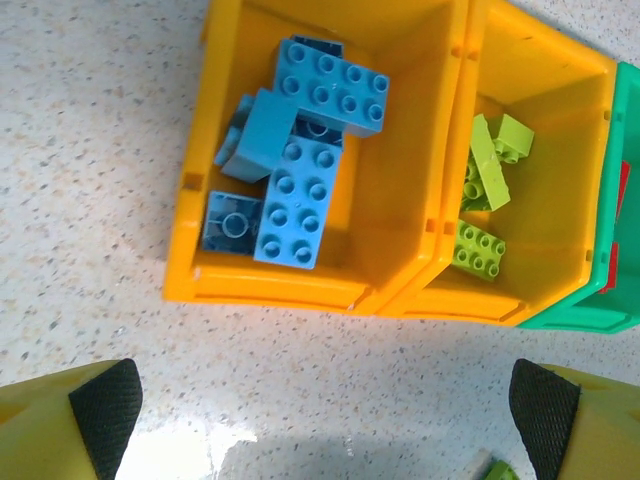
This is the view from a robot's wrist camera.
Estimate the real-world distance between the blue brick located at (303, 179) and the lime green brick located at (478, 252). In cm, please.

~15.3 cm

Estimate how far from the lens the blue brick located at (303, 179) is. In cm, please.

~19.0 cm

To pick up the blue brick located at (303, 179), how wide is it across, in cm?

~3.1 cm

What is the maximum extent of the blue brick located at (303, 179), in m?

~0.062 m

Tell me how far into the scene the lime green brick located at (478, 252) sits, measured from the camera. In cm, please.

~27.6 cm

